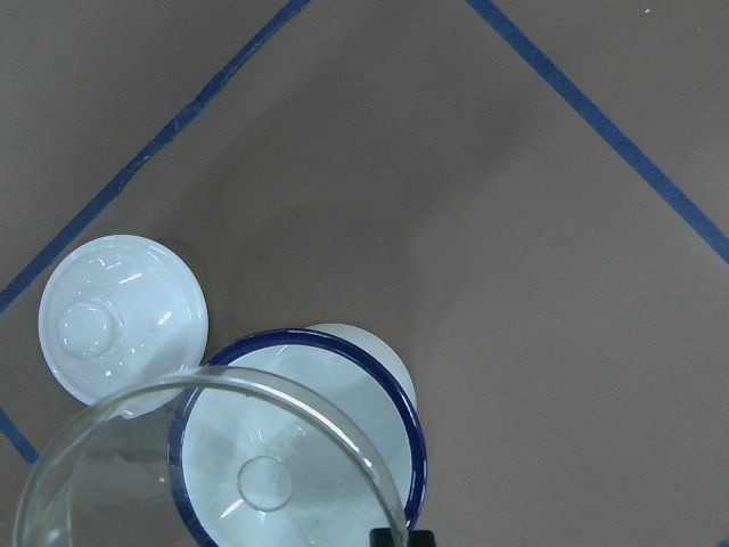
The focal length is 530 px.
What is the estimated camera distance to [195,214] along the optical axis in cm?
32.7

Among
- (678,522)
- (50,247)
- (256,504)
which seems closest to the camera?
(256,504)

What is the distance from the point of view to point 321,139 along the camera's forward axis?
31.7 centimetres

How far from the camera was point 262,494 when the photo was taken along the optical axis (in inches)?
8.17

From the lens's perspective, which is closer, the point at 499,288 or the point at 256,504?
the point at 256,504

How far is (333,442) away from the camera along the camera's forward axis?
195 millimetres

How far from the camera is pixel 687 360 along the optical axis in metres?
0.29

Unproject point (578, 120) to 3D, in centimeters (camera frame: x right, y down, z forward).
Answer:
(12.1, -8.8, 29.9)

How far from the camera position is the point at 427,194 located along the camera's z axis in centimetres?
30.9

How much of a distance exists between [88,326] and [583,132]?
298mm

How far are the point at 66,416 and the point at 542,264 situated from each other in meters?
0.31

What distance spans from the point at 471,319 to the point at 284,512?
152 mm

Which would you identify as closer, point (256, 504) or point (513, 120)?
point (256, 504)

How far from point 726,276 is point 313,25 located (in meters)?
0.28

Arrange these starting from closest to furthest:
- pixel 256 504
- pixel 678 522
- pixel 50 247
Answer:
1. pixel 256 504
2. pixel 678 522
3. pixel 50 247

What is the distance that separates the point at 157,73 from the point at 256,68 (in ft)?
0.21

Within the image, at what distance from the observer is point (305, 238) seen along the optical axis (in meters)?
0.32

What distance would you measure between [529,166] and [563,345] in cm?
10.4

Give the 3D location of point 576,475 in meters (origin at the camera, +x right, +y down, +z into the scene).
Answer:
(0.120, 0.113, 0.299)

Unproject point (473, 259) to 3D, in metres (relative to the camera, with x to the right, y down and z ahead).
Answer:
(0.063, -0.010, 0.306)

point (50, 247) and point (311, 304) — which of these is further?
point (50, 247)

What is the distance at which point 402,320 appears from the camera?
311mm

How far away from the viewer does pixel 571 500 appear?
29.9 cm
